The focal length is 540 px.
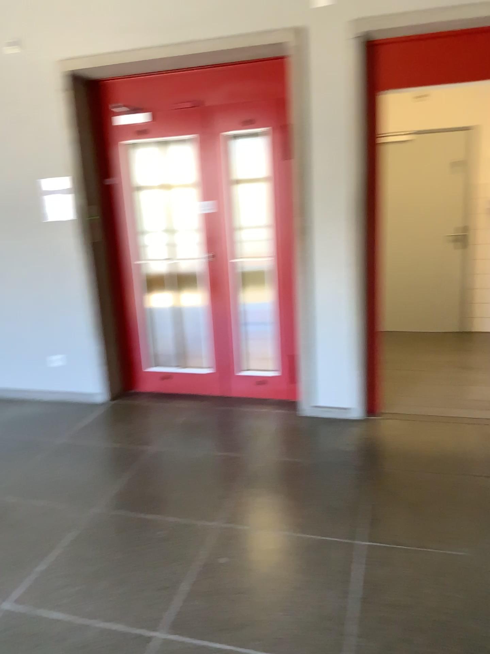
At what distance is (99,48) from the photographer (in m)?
3.63

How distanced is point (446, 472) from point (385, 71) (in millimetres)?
2357

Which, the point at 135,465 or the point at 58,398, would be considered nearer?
the point at 135,465

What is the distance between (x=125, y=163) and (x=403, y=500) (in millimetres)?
2969

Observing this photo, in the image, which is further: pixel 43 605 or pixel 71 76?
pixel 71 76

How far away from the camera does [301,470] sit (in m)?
3.05

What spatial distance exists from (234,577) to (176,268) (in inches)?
96.0

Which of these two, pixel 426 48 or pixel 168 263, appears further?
pixel 168 263

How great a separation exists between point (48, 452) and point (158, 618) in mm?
1721

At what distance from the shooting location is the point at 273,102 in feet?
11.9

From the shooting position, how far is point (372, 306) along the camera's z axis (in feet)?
11.6

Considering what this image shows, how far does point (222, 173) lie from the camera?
3.84 metres

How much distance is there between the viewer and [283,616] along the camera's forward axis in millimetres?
2018

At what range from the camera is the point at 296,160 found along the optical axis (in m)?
3.54

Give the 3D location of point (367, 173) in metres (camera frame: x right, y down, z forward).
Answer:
(0.76, -0.89, 3.32)

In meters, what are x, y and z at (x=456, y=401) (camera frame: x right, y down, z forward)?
(1.53, 0.58, 3.90)

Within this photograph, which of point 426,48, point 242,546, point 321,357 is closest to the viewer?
point 242,546

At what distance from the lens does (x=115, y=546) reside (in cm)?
245

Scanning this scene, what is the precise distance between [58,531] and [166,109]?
2817 mm

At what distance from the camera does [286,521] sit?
2.58 m

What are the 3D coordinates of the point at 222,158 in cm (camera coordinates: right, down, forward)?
(-15, -113, 382)

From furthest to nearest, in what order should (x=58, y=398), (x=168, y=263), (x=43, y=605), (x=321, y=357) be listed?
(x=58, y=398)
(x=168, y=263)
(x=321, y=357)
(x=43, y=605)

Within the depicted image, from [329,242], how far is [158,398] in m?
1.86
